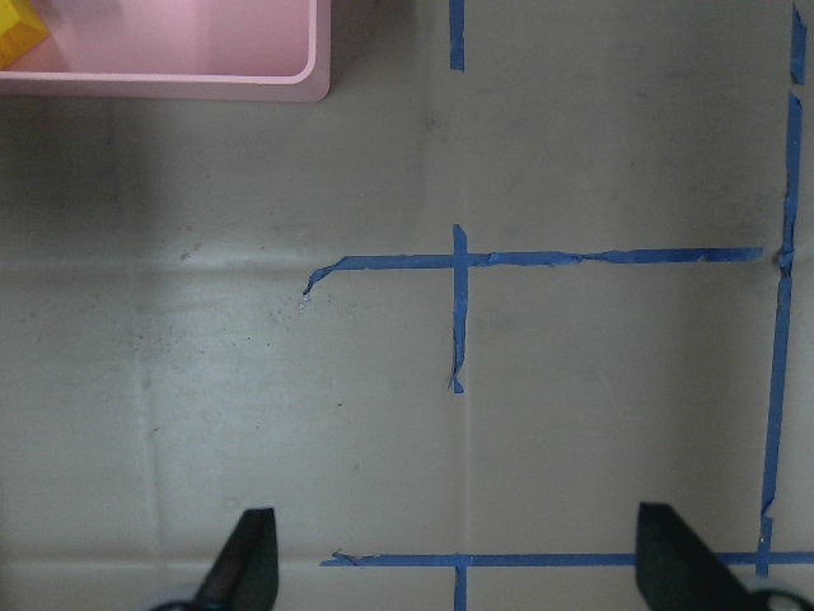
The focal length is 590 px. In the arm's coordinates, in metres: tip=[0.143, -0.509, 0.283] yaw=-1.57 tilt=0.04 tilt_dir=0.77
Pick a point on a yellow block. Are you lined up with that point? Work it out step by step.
Yellow block: at (23, 28)
Spot straight below the gripper: (438, 353)
Offset right in the image ≈ -0.273 m
Offset up in the image ≈ 0.231 m
Image right, in the arm's axes = (cos(yaw), sin(yaw)) = (cos(-1.57), sin(-1.57)) = (0.001, -1.000)
Image up, in the arm's axes = (-sin(yaw), cos(yaw)) = (1.000, 0.001)
Move = offset right × image right + offset up × image up = -0.273 × (0.001, -1.000) + 0.231 × (1.000, 0.001) = (0.231, 0.273) m
Target = tip + move = (0.143, -0.509) + (0.231, 0.273) = (0.374, -0.236) m
Distance to move = √(0.231² + 0.273²) = 0.358 m
Lined up (within 0.02 m)? 0.358 ≥ 0.02, so no
